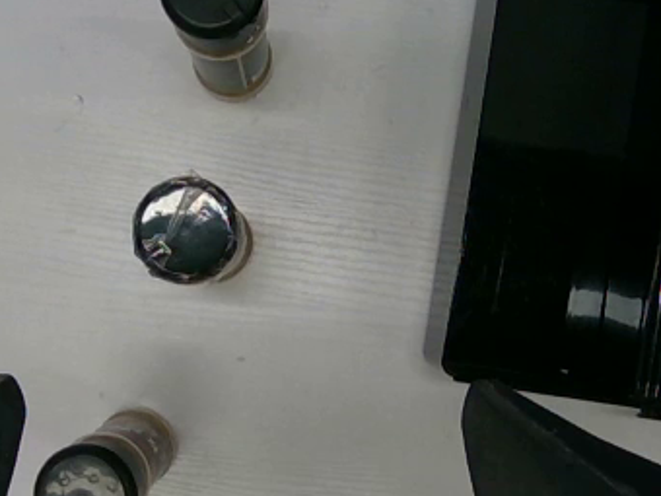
**Question:** Find the depth of the spot at [259, 224]. (Unit: cm)
**Answer:** 39.3

**Question:** Find the depth of the spot at [109, 14]. (Unit: cm)
**Answer:** 39.5

**Question:** Find the depth of the spot at [150, 98]. (Unit: cm)
**Answer:** 39.4

**Question:** Find the depth of the spot at [555, 150]. (Unit: cm)
**Answer:** 39.0

**Question:** Find the depth of the spot at [490, 179]. (Unit: cm)
**Answer:** 36.9

**Question:** Find the depth of the spot at [382, 133]. (Unit: cm)
**Answer:** 39.9

**Question:** Distance of the spot at [533, 277] from the lens, in cm?
**Answer:** 37.0

